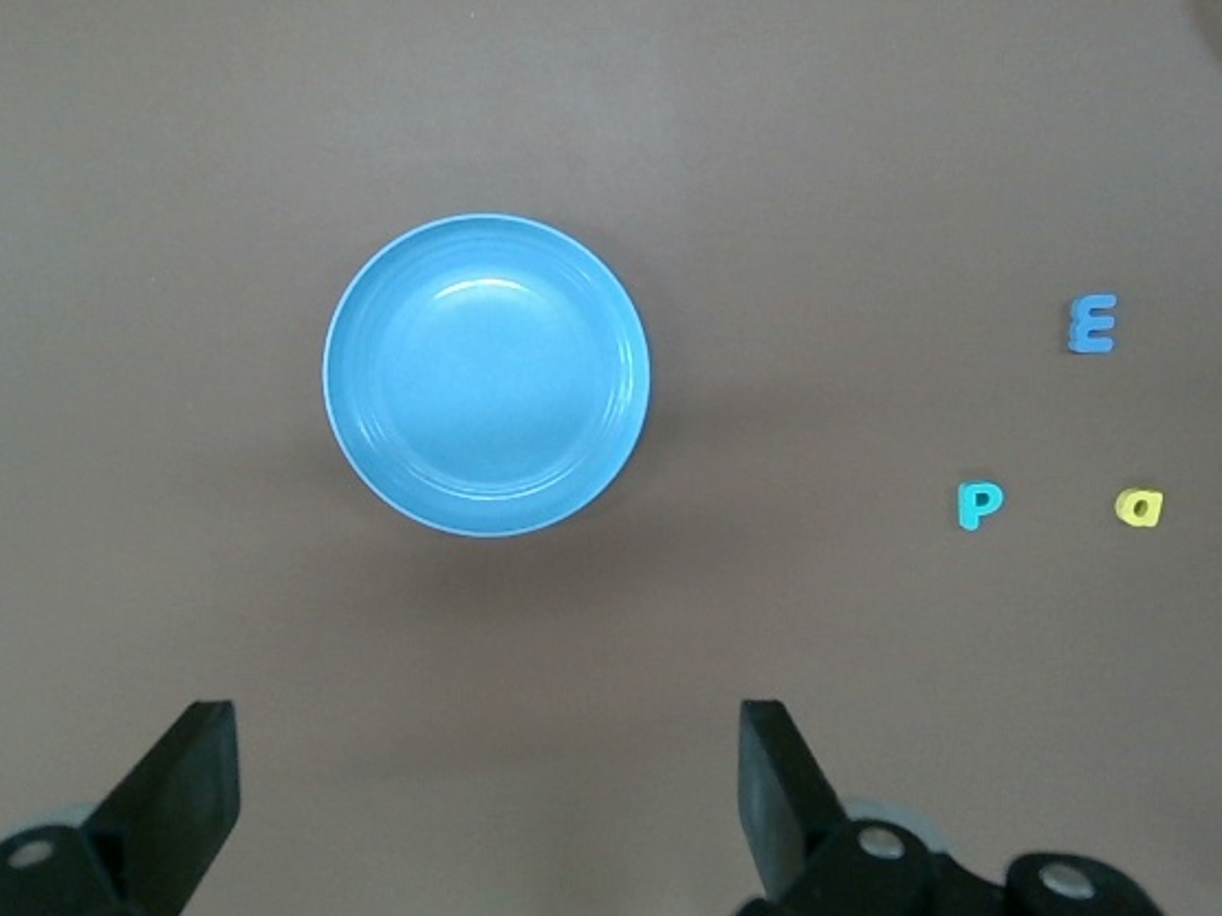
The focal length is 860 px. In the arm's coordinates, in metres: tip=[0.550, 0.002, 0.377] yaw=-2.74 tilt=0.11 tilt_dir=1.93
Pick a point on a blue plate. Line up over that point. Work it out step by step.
Blue plate: at (485, 366)
Going straight down, the gripper lands at: (530, 378)
Offset right in the image ≈ -0.028 m
Offset up in the image ≈ 0.009 m
Image right, in the arm's axes = (cos(yaw), sin(yaw)) = (cos(-2.74), sin(-2.74)) = (-0.920, -0.391)
Image up, in the arm's axes = (-sin(yaw), cos(yaw)) = (0.391, -0.920)
Move = offset right · image right + offset up · image up = -0.028 · (-0.920, -0.391) + 0.009 · (0.391, -0.920) = (0.029, 0.003) m
Target = tip + move = (0.550, 0.002) + (0.029, 0.003) = (0.579, 0.005) m
Length of the move = √(0.029² + 0.003²) = 0.029 m
Lined up to begin with (within 0.02 m)? 0.029 ≥ 0.02, so no
